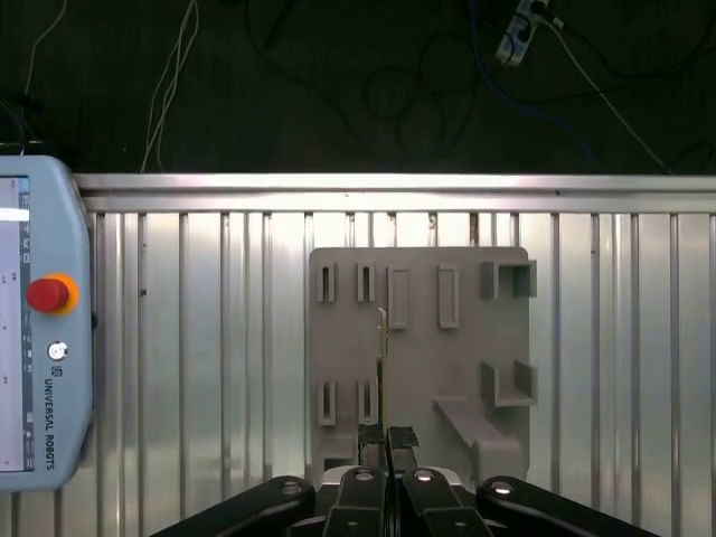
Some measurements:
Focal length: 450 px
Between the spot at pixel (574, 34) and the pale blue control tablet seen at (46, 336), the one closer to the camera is the pale blue control tablet seen at (46, 336).
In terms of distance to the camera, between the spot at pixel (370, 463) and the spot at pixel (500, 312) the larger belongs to the spot at pixel (500, 312).
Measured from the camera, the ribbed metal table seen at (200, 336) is 422 mm away.
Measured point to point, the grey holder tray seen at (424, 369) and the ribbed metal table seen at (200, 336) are 215 mm apart.
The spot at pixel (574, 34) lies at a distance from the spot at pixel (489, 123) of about 368 mm.
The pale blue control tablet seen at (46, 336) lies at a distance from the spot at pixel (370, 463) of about 372 mm.
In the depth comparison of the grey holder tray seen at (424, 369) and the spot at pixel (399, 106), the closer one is the grey holder tray seen at (424, 369).
